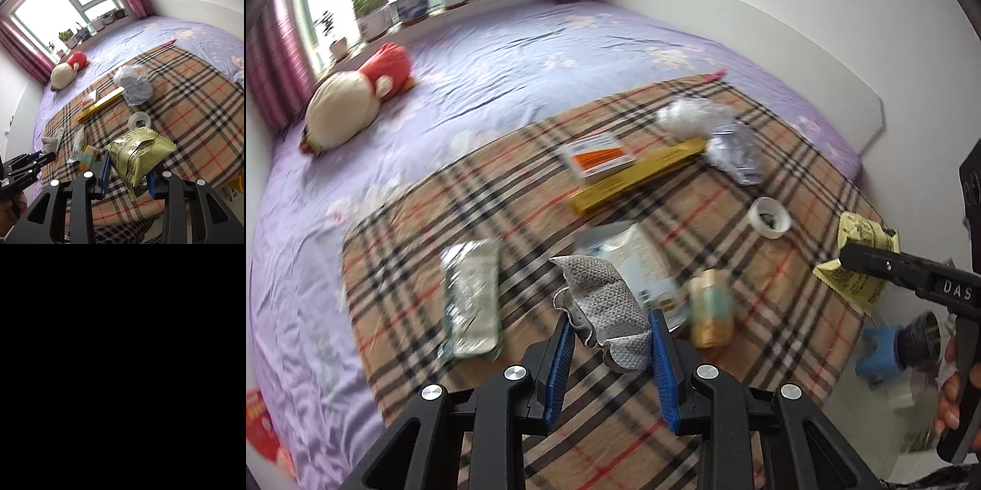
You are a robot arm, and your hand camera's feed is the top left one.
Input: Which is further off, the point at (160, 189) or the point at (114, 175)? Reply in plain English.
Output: The farther one is the point at (114, 175).
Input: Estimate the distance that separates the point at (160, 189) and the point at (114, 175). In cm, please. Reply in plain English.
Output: Close to 14.0 centimeters.
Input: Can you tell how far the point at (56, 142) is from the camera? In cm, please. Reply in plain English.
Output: I'd say 21.1 centimeters.
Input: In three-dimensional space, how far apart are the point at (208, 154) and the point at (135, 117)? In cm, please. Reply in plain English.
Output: Straight line: 14.8 centimeters.
